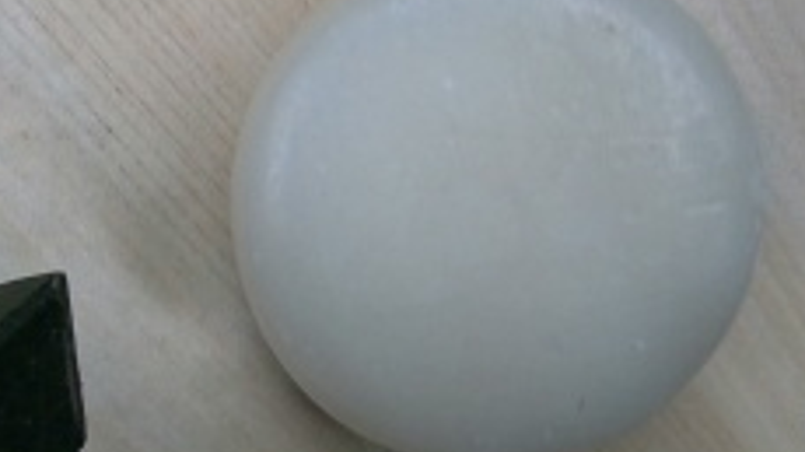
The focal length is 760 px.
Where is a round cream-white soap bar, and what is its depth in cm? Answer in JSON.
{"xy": [498, 183], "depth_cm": 9.0}
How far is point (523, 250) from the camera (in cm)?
9.1
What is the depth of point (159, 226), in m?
0.12
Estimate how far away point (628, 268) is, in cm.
9.2
